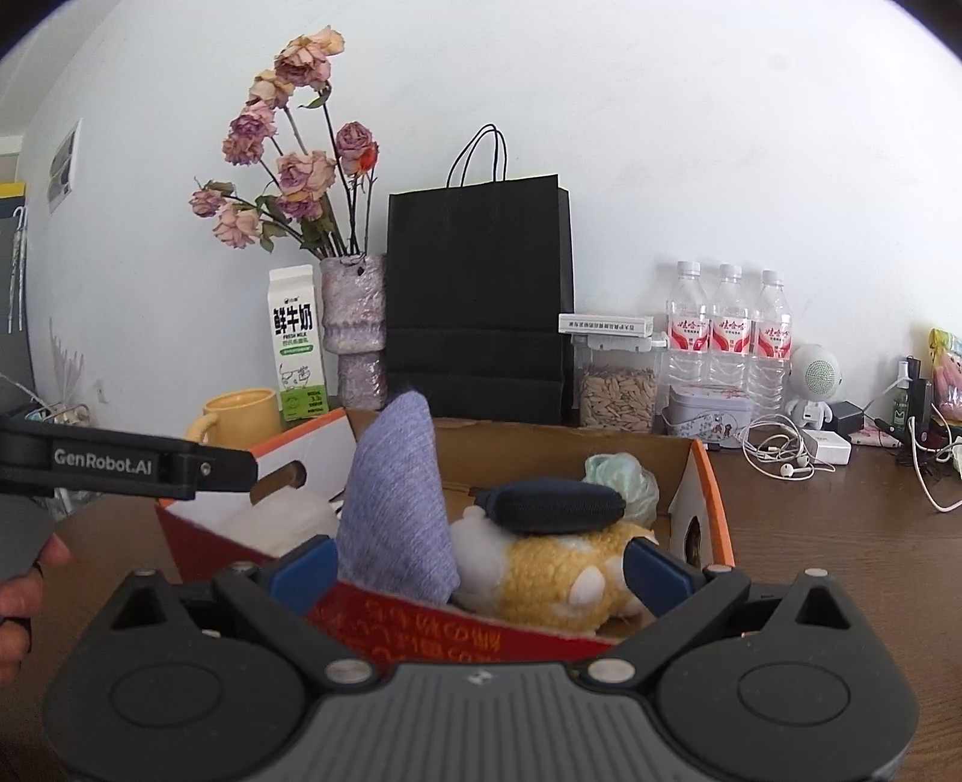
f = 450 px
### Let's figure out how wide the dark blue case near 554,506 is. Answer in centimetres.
3.2 centimetres.

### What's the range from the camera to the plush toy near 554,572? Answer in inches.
7.8 inches.

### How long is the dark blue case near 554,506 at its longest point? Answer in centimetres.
7.9 centimetres.

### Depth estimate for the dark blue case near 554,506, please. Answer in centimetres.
22.5 centimetres.

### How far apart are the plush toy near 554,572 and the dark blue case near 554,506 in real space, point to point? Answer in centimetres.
3.9 centimetres.

